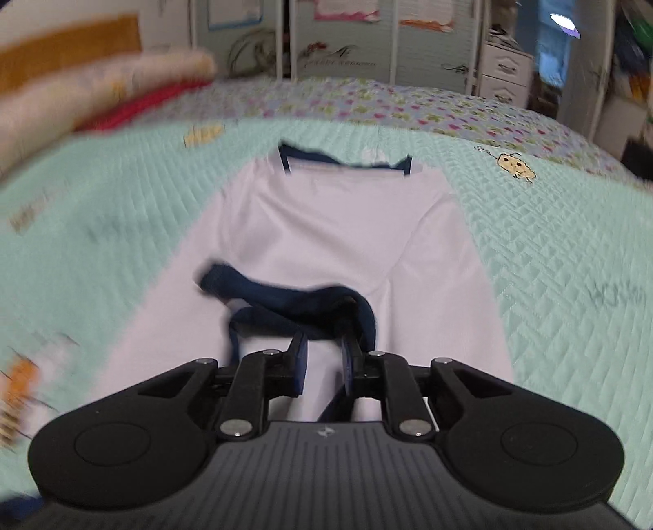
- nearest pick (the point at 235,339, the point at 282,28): point at 235,339
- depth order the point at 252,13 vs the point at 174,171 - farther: point at 252,13
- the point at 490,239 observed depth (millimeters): 293
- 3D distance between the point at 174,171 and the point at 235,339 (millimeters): 336
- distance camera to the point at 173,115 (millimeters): 740
